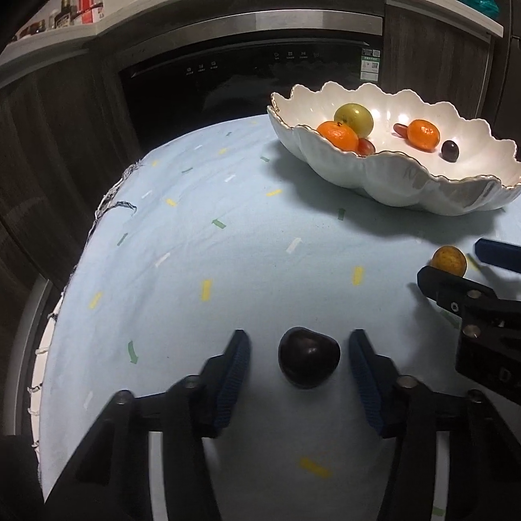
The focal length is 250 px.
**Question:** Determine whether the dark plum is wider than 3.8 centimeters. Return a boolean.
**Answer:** False

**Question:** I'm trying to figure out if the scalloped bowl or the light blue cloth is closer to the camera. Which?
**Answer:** The scalloped bowl.

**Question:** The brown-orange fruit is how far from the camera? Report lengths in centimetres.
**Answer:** 13.4 centimeters.

